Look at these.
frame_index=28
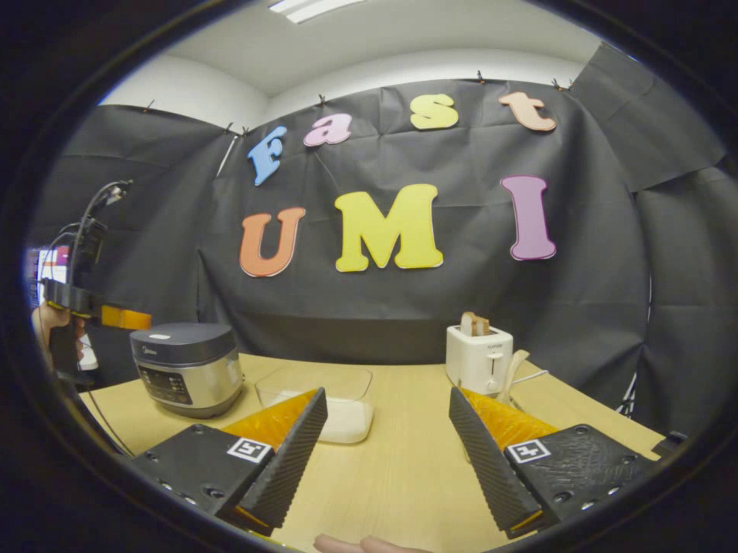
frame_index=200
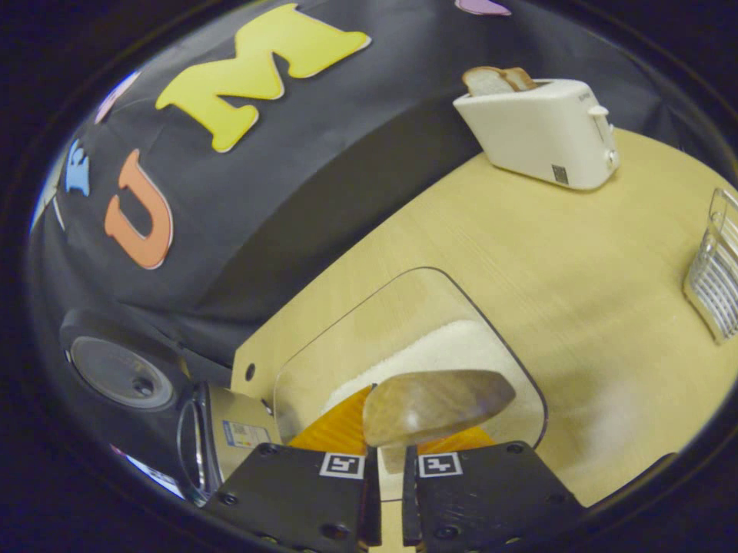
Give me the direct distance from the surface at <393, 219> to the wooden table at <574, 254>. About 36.7 cm apart.
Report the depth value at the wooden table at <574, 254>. It's about 21.7 cm away.
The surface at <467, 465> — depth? Roughly 5.3 cm.
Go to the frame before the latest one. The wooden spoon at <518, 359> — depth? About 34.8 cm.
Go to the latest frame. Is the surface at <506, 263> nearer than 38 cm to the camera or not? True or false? True
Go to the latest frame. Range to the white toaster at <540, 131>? 20.8 cm, roughly.
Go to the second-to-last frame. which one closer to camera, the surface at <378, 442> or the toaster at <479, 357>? The surface at <378, 442> is nearer the lens.
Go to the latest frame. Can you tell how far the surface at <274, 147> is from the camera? Around 38.1 cm.
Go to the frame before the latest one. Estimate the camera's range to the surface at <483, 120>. The camera is 72.8 cm from the surface at <483, 120>.
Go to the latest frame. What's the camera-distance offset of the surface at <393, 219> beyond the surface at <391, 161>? Around 9.2 cm deeper.
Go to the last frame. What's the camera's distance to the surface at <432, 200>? About 47.4 cm from the camera.
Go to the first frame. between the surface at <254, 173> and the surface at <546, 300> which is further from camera That would be the surface at <254, 173>.
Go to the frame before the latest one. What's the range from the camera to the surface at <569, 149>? Around 57.9 cm.
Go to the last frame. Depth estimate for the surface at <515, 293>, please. 24.6 cm or so.
